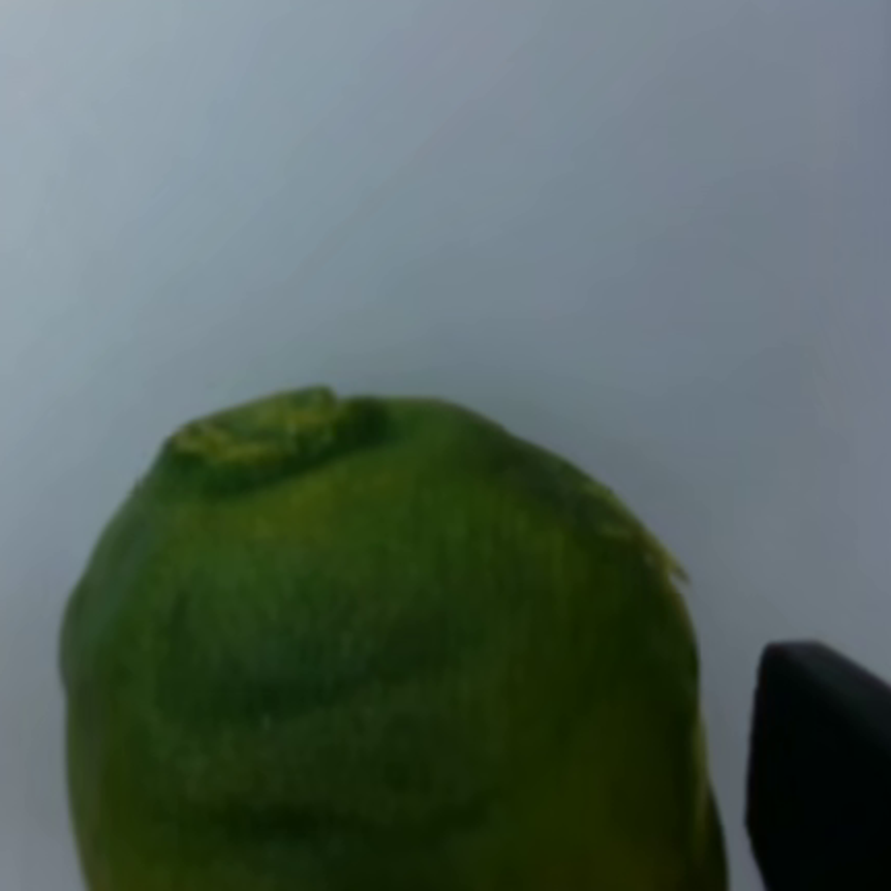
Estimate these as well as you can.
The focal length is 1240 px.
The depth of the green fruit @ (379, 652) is 4.5 in.
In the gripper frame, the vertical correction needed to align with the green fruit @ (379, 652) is 0.4 in up.
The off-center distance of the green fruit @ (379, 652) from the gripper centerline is 0.2 in right.
